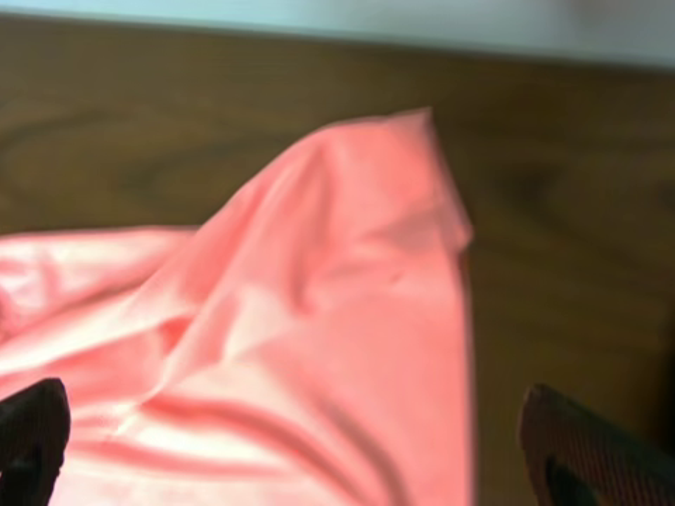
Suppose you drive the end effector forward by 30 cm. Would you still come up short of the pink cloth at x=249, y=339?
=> No
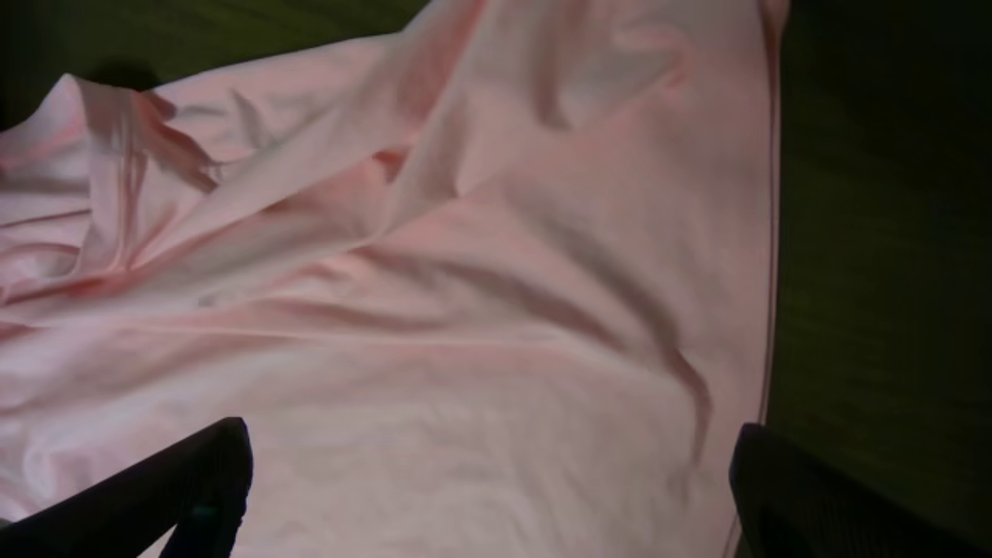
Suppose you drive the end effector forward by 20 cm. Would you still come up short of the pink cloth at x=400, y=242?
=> No
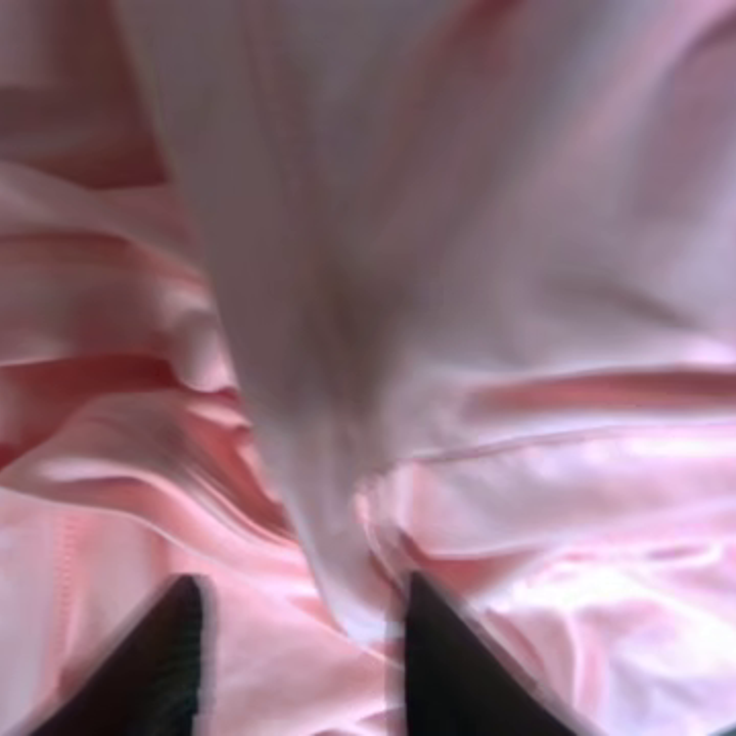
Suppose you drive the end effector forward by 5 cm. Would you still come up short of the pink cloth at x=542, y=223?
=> No
